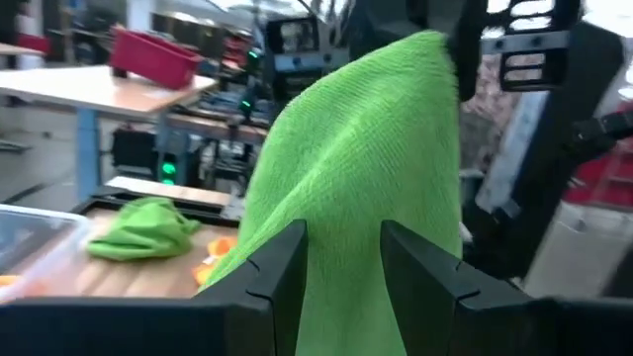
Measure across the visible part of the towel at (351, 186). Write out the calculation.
Real size ≈ 8.3 cm
Endpoints: (262, 150), (458, 230)
Size in pixels = sqrt((458 - 262)^2 + (230 - 150)^2) = 212 px
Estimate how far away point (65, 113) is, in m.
4.055
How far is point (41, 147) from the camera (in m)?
3.067
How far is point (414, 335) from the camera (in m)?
0.078
